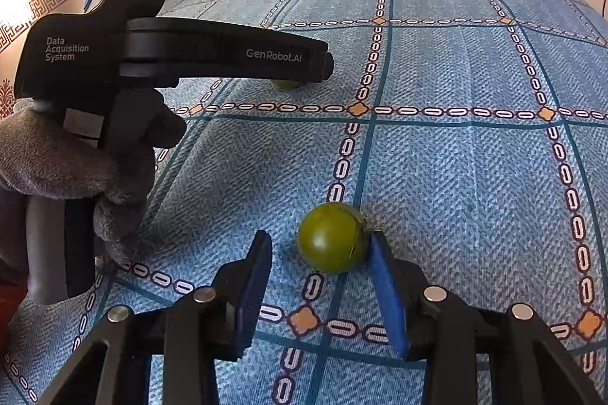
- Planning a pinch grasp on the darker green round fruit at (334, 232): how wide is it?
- I'd say 29 mm.
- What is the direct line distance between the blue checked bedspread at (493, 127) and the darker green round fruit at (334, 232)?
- It comes to 118 mm.
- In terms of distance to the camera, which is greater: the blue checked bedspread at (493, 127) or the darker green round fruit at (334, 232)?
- The blue checked bedspread is farther.
